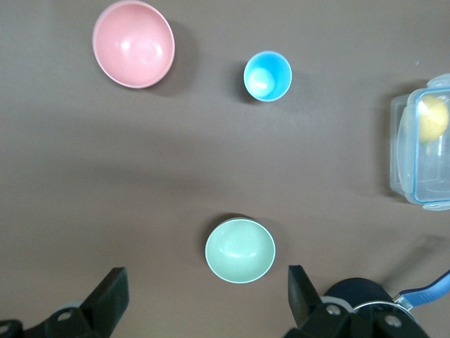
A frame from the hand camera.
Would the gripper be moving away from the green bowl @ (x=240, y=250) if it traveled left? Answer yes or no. Yes.
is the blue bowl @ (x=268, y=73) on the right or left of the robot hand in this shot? Right.
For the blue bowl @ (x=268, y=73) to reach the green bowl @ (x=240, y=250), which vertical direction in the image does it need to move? Down.
